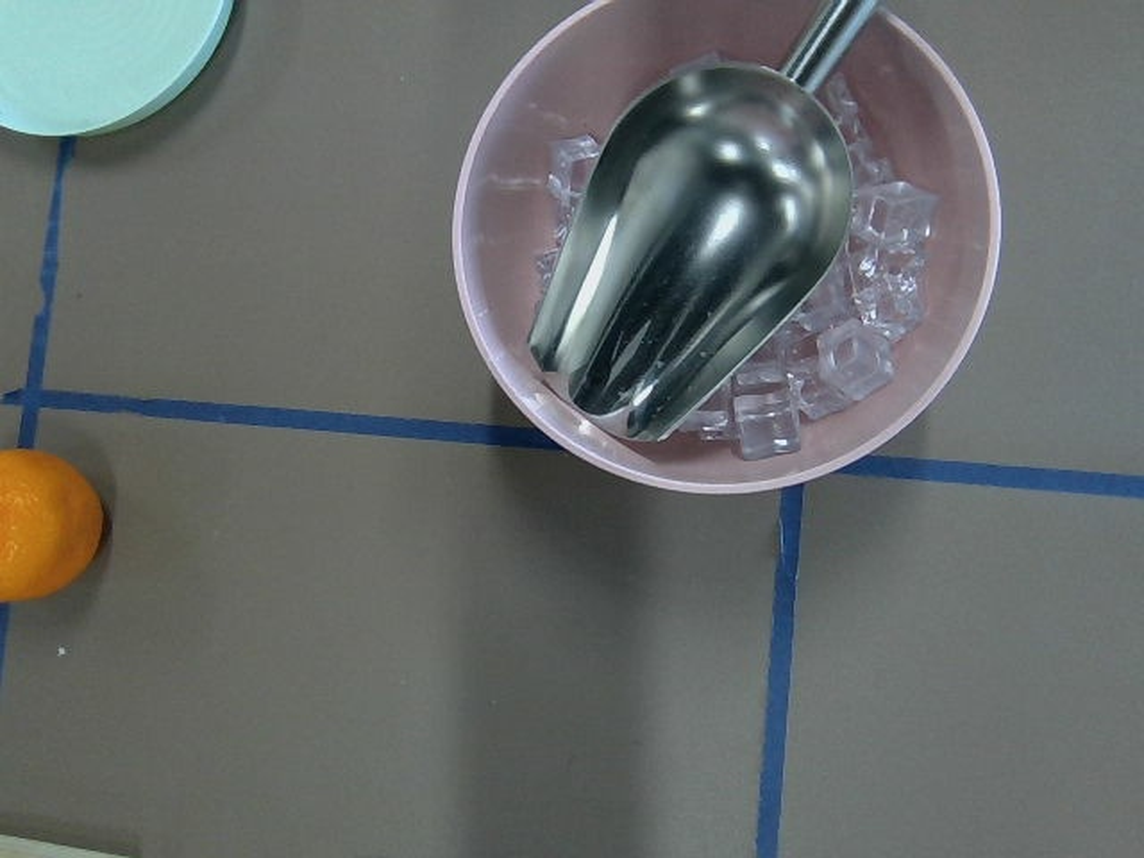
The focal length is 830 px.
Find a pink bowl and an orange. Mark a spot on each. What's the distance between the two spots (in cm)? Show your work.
Pink bowl: pixel (537, 108), depth ≈ 34.2 cm
Orange: pixel (40, 524), depth ≈ 38.8 cm
Difference in the image plane ≈ 29.6 cm
Depth difference = 38.8 − 34.2 = 4.6 cm
Straight-line distance = √(difference in the image plane² + depth difference²) = √(29.6² + 4.6²) = 30.0 cm
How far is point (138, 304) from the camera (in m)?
0.44
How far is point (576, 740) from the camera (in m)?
0.39
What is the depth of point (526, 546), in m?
0.40
